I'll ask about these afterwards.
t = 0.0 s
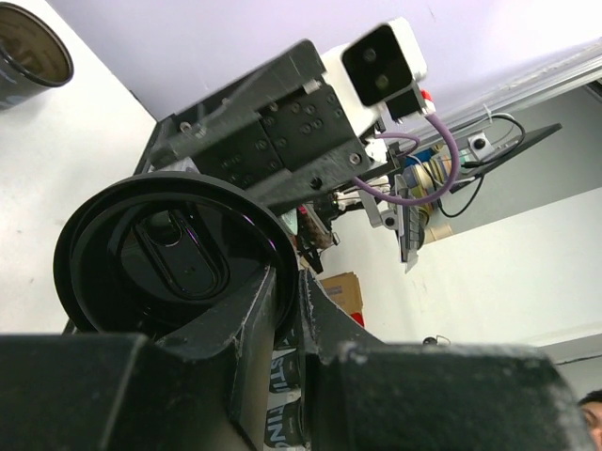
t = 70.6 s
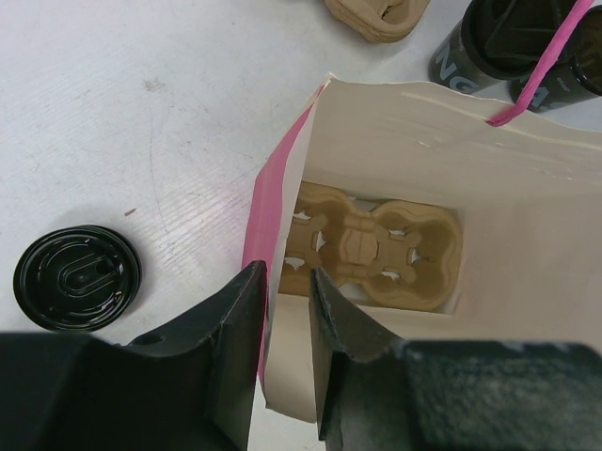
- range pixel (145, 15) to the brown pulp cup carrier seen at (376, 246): 13 inches
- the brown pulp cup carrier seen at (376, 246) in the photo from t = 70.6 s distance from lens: 14 inches
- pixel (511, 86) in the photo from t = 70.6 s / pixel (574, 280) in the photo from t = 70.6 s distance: 12 inches
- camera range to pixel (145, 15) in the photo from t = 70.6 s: 14 inches
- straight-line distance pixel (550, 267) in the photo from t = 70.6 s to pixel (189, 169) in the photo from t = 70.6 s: 13 inches
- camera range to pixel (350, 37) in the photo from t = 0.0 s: 27 inches
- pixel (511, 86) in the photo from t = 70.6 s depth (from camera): 18 inches
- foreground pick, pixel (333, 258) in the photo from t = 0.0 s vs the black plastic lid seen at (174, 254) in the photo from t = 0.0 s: the black plastic lid seen at (174, 254) in the photo from t = 0.0 s
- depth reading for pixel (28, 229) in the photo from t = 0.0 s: 17 inches
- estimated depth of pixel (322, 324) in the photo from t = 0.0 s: 3 inches
